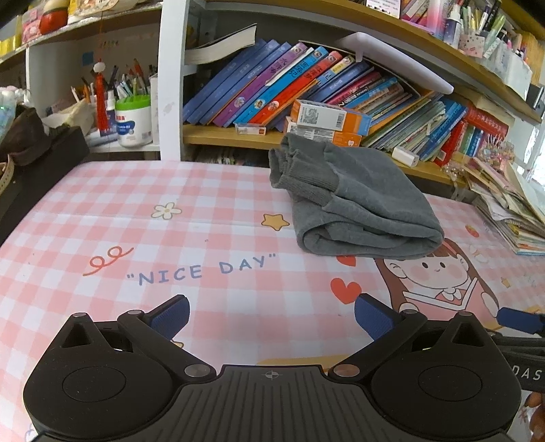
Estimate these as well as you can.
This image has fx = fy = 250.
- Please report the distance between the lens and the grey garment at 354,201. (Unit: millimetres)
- 257 millimetres
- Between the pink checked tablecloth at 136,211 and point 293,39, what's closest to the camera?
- the pink checked tablecloth at 136,211
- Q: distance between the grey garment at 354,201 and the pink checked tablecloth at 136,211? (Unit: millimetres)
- 269 millimetres
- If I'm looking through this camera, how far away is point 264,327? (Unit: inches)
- 8.1 inches
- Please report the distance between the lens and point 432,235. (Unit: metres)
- 0.268 metres
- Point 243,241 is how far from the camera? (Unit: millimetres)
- 285 millimetres
